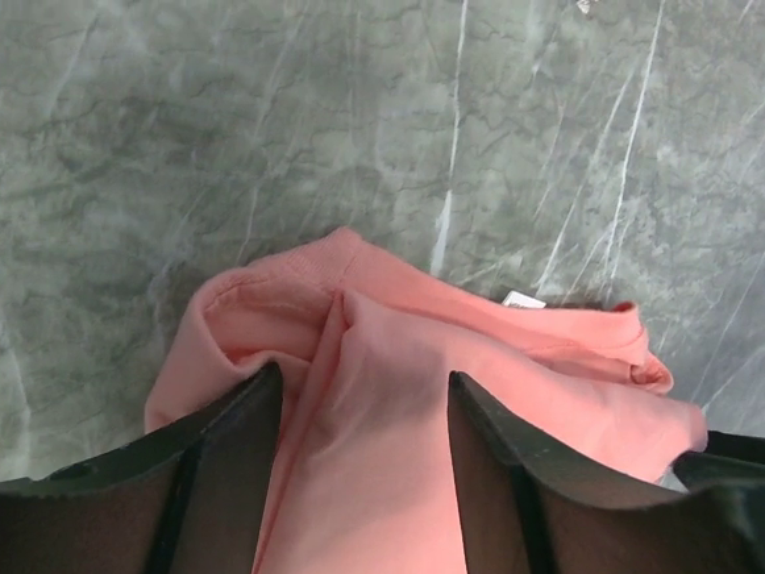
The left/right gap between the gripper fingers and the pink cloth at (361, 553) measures 0.1 cm to the left.
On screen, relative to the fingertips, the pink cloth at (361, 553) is lower.
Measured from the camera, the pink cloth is 17.2 cm away.
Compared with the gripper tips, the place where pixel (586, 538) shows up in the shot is lower.
